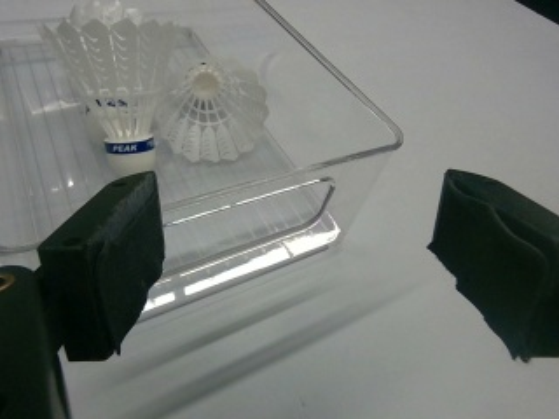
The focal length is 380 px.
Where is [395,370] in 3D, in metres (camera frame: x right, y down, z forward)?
(0.054, 0.076, 0.177)

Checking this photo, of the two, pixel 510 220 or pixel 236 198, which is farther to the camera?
pixel 236 198

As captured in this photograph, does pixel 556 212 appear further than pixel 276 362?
Yes

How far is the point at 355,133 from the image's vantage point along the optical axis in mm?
190

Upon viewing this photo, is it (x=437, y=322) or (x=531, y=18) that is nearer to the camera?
(x=437, y=322)

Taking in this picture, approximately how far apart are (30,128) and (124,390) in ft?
0.571

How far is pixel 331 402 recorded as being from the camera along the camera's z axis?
0.534 feet

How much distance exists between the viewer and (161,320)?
170 millimetres

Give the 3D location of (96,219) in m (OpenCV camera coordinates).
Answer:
(-0.038, 0.002, 0.078)

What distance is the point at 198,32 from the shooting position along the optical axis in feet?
1.133

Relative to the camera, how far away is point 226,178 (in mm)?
233

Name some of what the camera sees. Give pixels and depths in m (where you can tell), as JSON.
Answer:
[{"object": "upright shuttlecock", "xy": [116, 74], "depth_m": 0.174}, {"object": "blue band", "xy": [128, 147]}]

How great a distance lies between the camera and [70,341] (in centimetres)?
7.3

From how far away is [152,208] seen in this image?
94mm

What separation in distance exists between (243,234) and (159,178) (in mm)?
62

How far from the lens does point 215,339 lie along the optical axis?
0.170 meters

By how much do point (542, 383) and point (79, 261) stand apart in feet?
0.717

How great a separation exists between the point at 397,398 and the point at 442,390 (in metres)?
0.024
